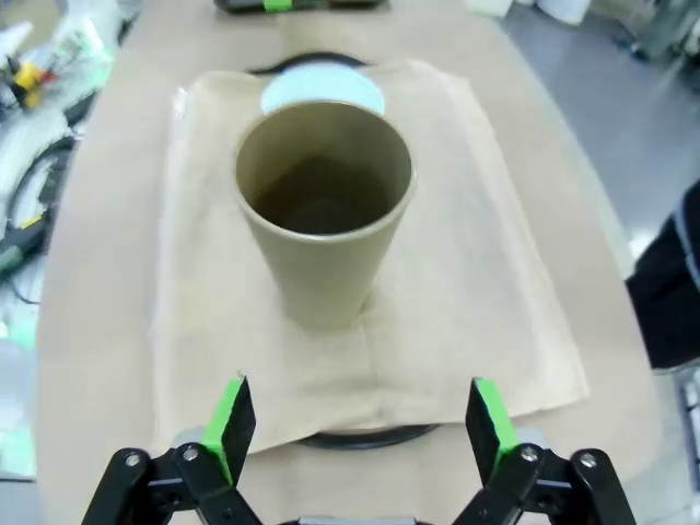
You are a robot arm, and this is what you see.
The range from the camera to the cup @ [325, 219] is eleven inches.
In this image, the depth of point [81, 82] is roughly twenty-six inches.
The camera's distance to point [657, 159] is greater than its distance to point [454, 346] by fifty-eight inches.
